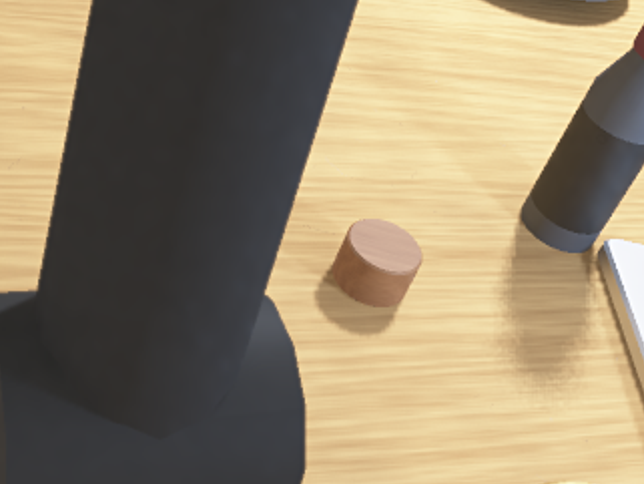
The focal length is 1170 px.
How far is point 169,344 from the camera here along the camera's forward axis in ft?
0.98

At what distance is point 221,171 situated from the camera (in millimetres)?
269

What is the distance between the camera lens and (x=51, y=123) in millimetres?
616

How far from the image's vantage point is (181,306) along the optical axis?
29.1 centimetres

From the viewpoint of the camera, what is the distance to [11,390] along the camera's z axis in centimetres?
30.2

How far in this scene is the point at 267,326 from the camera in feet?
1.14

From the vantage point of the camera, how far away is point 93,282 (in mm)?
290

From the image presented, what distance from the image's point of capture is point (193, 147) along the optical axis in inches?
10.37

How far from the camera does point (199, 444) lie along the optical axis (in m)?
0.32
